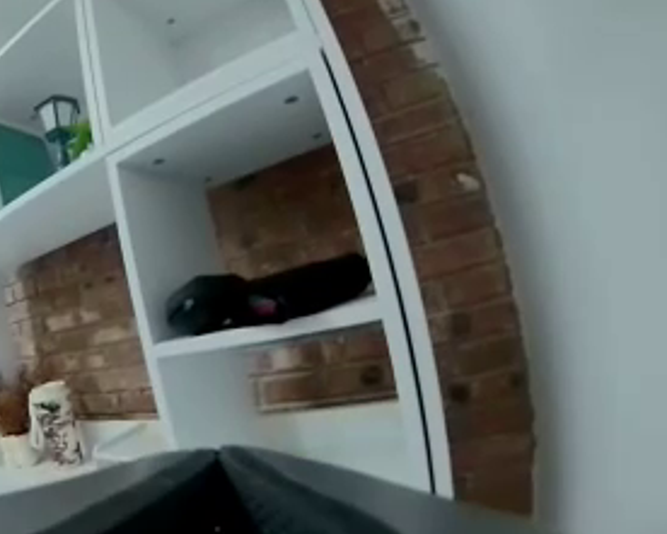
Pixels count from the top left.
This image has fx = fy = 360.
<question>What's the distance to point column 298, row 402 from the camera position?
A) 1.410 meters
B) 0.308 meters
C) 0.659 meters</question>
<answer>C) 0.659 meters</answer>
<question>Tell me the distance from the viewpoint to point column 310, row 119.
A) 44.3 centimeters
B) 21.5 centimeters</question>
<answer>A) 44.3 centimeters</answer>
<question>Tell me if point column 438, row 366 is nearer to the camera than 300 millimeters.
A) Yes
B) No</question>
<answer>B) No</answer>
